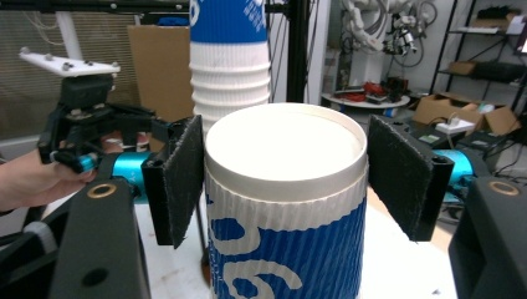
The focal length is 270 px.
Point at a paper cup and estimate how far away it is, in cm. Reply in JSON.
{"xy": [286, 162], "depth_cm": 8.3}
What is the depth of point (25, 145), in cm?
215.5
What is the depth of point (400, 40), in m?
2.731
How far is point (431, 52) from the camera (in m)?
2.997
